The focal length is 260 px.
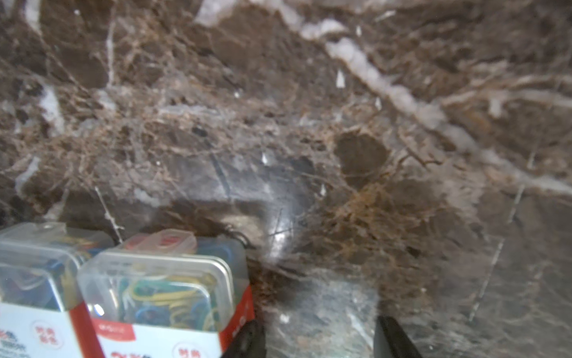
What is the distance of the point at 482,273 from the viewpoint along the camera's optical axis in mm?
79

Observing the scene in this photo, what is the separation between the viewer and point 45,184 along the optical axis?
0.12m

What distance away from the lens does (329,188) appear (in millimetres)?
86

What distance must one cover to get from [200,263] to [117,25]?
0.247ft

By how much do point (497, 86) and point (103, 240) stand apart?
0.488 feet

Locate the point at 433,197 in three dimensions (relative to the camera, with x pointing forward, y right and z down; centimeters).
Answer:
(7.7, 4.6, 0.6)

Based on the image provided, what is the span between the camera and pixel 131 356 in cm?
9.8

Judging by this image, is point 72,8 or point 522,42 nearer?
point 522,42

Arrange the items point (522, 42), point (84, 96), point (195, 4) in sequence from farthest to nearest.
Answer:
point (84, 96)
point (195, 4)
point (522, 42)

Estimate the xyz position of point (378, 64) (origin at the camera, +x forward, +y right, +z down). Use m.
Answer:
(0.071, 0.026, -0.030)

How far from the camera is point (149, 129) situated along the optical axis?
0.10 metres

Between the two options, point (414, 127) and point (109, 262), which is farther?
point (109, 262)

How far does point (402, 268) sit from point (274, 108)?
67 mm

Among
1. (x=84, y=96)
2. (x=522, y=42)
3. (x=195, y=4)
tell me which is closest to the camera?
(x=522, y=42)

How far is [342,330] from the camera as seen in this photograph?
0.10m

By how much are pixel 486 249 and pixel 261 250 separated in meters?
0.08

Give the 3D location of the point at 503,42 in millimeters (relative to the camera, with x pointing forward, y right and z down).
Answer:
(61, 56, -32)

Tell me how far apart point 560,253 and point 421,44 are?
73 mm

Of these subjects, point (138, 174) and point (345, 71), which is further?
point (138, 174)

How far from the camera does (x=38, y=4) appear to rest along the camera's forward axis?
0.320 feet

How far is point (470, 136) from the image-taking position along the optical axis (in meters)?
0.07

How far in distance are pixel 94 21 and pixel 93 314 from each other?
0.09 meters

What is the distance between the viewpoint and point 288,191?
9.1 cm
